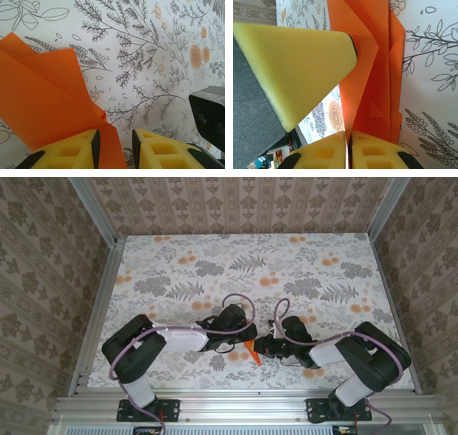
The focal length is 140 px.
Query: Is the dark grey block at x=211, y=116 leftward or rightward of the gripper?
Result: right
Query: how far forward along the tool axis is the dark grey block at x=211, y=116 relative to the finger tips
No need to be exact.
Result: 1 cm
